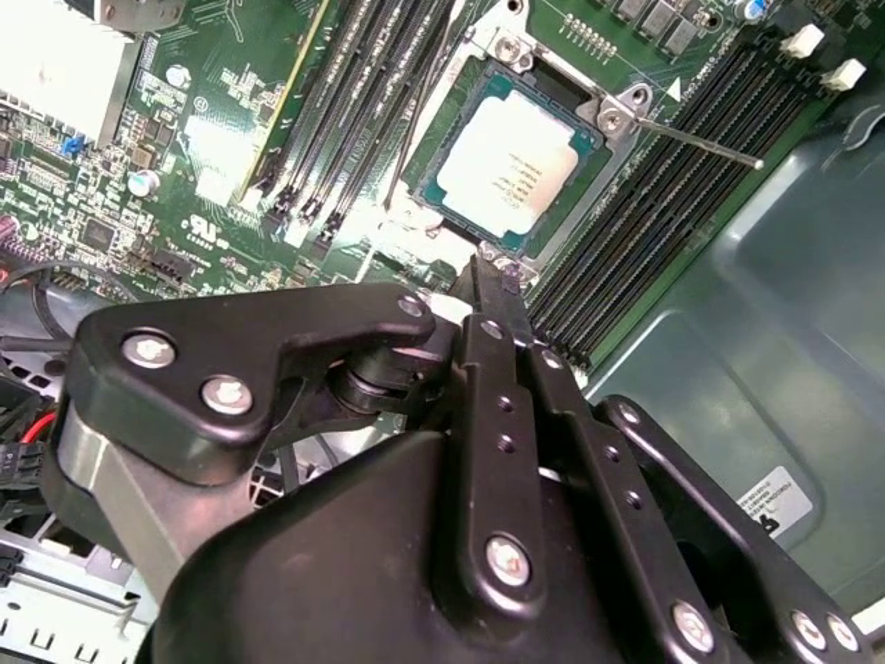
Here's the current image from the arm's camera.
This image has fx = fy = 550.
Is the thin locking lever's pixel x-coordinate less than half the image width?
no
If the thin locking lever were slid sideways to the nearer side edge of the photo, which edge would it reach, left or right?
right
